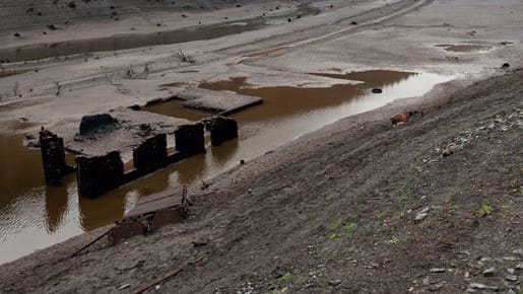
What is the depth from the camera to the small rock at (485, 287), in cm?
643.4
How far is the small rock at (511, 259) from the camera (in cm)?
684.0
